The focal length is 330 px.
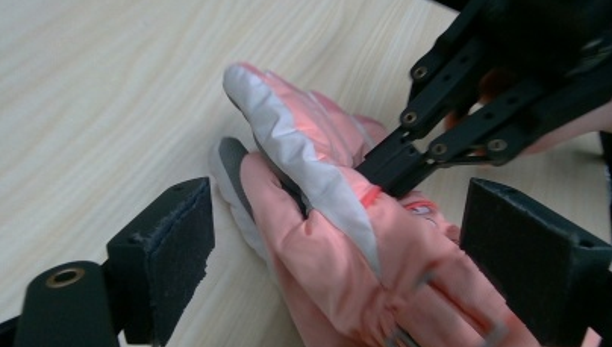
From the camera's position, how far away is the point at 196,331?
0.162m

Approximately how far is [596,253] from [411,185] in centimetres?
9.7

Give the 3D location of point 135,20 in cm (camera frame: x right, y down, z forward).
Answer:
(-13.8, -12.4, 26.6)

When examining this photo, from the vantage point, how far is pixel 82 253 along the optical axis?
0.562 feet

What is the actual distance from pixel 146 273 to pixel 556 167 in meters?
0.309

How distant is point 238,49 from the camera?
0.271m

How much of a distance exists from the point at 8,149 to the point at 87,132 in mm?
41

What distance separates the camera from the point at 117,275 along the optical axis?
2.49 inches

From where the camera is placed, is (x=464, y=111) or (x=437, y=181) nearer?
(x=464, y=111)

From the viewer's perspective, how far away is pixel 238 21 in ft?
0.947

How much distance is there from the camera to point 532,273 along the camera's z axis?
70mm

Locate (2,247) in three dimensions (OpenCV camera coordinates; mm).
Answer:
(-154, 38, 167)

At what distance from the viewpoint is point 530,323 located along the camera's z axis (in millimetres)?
70

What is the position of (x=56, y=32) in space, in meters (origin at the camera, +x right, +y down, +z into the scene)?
(-0.185, -0.105, 0.245)

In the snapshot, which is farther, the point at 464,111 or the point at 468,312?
the point at 464,111

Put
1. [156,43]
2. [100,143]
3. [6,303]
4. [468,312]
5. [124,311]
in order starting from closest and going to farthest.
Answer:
[124,311], [468,312], [6,303], [100,143], [156,43]

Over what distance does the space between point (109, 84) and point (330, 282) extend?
20.8cm

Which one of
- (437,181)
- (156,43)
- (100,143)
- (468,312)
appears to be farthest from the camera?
(156,43)

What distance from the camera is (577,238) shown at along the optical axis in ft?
0.203

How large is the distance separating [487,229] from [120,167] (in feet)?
0.648

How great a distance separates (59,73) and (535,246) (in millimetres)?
283

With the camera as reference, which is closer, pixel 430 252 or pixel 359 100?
pixel 430 252

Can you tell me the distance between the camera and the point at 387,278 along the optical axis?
4.77 inches
